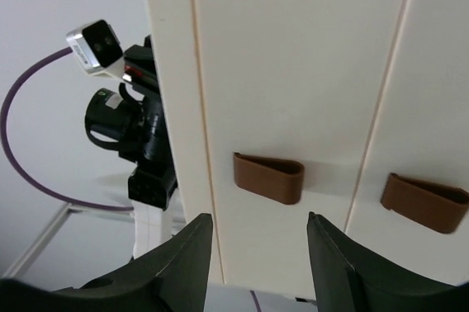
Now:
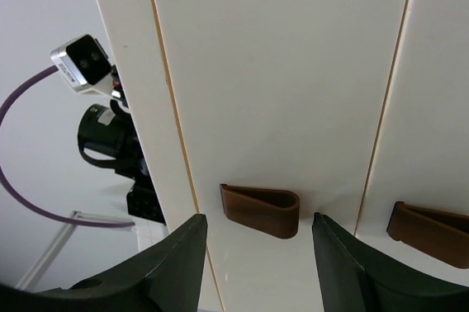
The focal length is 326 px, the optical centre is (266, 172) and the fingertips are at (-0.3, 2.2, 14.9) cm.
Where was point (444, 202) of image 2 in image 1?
[429, 173]
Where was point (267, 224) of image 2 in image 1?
[273, 190]
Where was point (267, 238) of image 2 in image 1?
[272, 203]
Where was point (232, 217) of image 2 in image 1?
[242, 185]
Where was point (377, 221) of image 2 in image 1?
[373, 191]
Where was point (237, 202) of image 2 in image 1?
[247, 170]
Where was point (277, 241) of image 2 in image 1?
[281, 207]
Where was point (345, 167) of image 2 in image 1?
[344, 138]
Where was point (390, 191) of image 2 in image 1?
[385, 162]
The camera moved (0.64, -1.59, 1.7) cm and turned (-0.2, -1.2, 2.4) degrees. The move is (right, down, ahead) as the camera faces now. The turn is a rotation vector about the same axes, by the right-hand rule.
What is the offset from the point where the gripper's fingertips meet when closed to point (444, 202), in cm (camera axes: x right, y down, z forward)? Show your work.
Same point in image 1: (429, 173)
Lens distortion: small
With the camera's turn undone = (429, 173) rotated by (0.2, 1.2, -2.4) degrees = (438, 165)
Parallax in y = 165 - 202 = -37 px
Pixels from centre = 165 - 172 = -7 px
Depth = (focal length * move down - pixels from centre * move ahead) / parallax = (326 * (-1.59) - (-7) * 1.7) / (-37) = (-518.34 - (-11.9)) / (-37) = -506.44 / (-37) = 13.7 cm
Right of the camera = (x - centre x) * depth / focal length = (444 - 266) * 13.7 / 326 = 7.5 cm
Down from the camera = (y - centre y) * depth / focal length = (202 - 172) * 13.7 / 326 = 1.3 cm
Offset = (right, down, depth) - fingertips = (7.5, 1.3, 13.7) - (-0.3, 2.2, 14.9) = (7.8, -0.9, -1.2) cm
Between the fingers? no
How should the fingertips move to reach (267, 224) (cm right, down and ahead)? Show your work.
Same point in image 1: (273, 190)
Lens distortion: small
With the camera's turn undone = (273, 190) rotated by (0.2, 1.2, -2.4) degrees = (281, 188)
Parallax in y = 188 - 224 = -36 px
Pixels from centre = 188 - 172 = 16 px
Depth = (focal length * move down - pixels from centre * move ahead) / parallax = (326 * (-1.59) - 16 * 1.7) / (-36) = (-518.34 - 27.2) / (-36) = -545.54 / (-36) = 15.2 cm
Right of the camera = (x - centre x) * depth / focal length = (267 - 266) * 15.2 / 326 = 0.0 cm
Down from the camera = (y - centre y) * depth / focal length = (224 - 172) * 15.2 / 326 = 2.4 cm
Offset = (right, down, depth) - fingertips = (0.0, 2.4, 15.2) - (-0.3, 2.2, 14.9) = (0.3, 0.2, 0.3) cm
Between the fingers? yes
